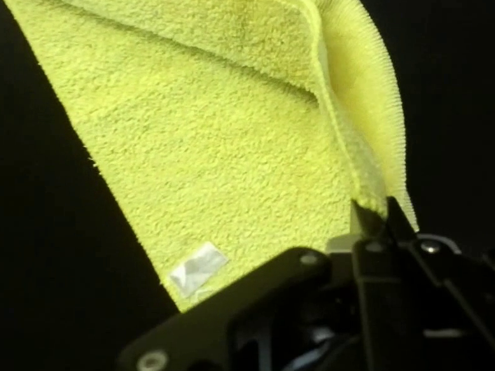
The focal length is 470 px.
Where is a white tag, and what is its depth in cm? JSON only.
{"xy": [198, 268], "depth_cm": 28.5}
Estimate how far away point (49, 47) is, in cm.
26.0
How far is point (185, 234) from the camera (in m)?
0.284
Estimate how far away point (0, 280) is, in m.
0.293
